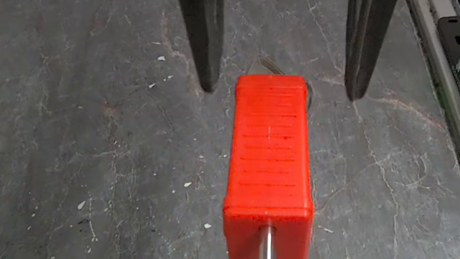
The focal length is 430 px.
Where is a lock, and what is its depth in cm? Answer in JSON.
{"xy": [269, 150], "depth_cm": 10.6}
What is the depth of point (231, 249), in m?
0.10
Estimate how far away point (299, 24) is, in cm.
56.0
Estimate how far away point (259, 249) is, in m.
0.10
